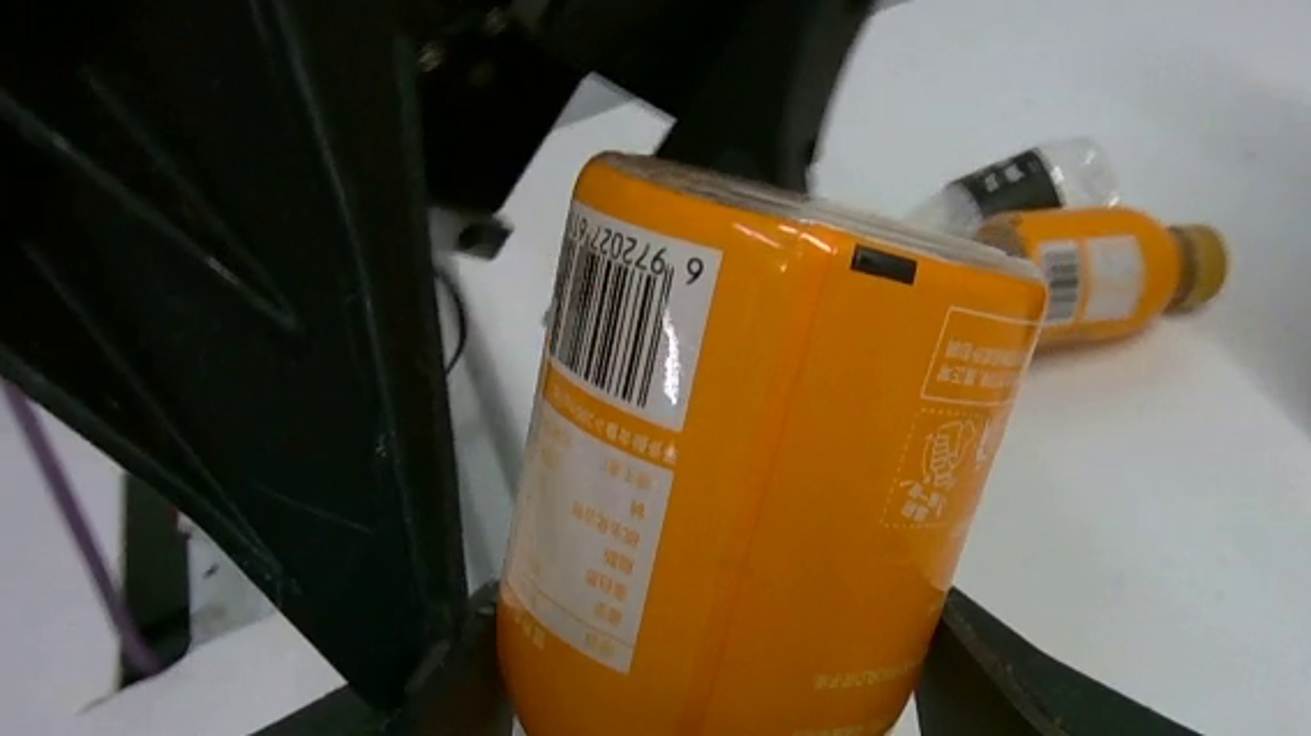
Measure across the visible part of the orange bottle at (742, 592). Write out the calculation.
Physical size ≈ 5.6 cm
Endpoints: (513, 535), (928, 639)
Size in pixels = √((928 - 513)² + (639 - 535)²) = 428 px
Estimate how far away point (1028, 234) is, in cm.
40.2
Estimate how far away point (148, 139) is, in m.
0.092
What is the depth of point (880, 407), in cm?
9.6
